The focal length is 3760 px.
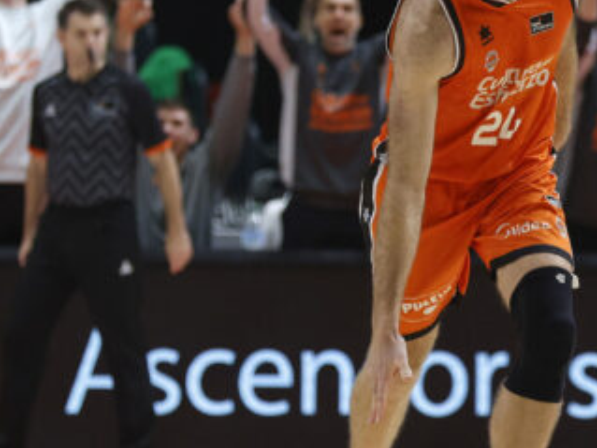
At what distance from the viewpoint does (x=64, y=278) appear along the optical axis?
17.0 metres

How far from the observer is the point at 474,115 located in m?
10.2

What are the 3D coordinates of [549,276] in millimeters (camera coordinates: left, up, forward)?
(-663, -139, 9959)

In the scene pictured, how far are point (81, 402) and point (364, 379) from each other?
8.08 m

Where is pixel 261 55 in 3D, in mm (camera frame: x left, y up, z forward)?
(287, 1291, 28816)

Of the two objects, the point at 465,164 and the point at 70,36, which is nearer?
the point at 465,164

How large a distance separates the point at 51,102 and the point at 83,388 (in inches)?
69.0

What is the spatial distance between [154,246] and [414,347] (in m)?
9.38

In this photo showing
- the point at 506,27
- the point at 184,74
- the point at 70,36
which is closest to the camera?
the point at 506,27

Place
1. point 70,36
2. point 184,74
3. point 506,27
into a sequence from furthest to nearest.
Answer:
point 184,74, point 70,36, point 506,27

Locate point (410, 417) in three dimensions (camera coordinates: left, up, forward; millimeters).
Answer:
(-553, -950, 18542)

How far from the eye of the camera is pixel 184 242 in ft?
57.4

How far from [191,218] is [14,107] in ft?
6.68

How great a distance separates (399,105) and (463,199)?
29.5 inches

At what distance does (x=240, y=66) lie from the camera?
19360 mm

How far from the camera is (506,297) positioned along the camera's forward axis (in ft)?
33.9

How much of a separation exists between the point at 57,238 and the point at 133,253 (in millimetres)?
393

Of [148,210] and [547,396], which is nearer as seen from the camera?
[547,396]

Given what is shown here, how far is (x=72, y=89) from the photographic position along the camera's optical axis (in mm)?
17002

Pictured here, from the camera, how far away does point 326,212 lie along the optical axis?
61.7 feet

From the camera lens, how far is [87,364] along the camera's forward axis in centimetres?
1811

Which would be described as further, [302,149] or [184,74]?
[184,74]

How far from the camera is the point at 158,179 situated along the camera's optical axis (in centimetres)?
1716
